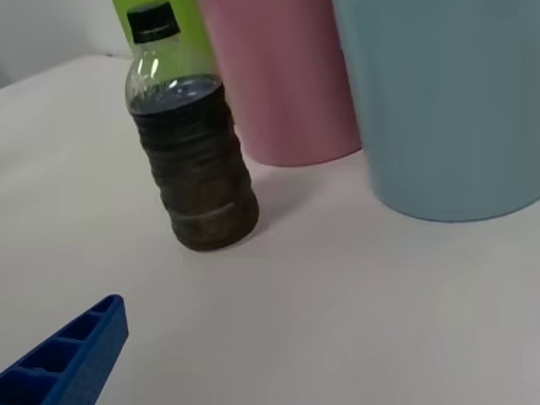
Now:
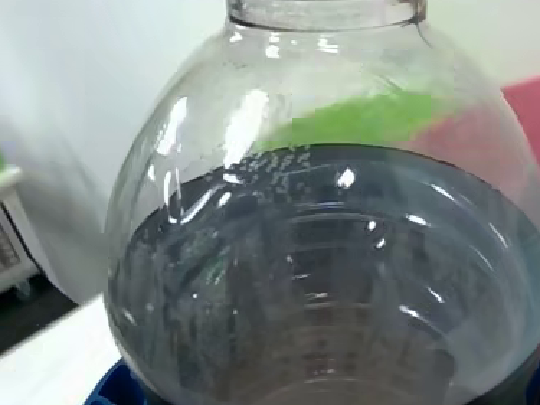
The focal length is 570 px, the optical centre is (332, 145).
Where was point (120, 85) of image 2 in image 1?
out of view
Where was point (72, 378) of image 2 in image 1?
out of view
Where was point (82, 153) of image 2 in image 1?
out of view
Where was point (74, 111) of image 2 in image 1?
out of view
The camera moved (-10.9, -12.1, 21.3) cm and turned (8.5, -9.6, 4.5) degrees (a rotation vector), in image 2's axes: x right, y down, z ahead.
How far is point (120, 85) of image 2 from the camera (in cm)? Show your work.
Same point in image 1: out of view, so can't triangulate
Depth by eye ≈ 95.9 cm
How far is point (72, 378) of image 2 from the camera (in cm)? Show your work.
Same point in image 1: out of view, so can't triangulate
Depth by eye ≈ 67.3 cm
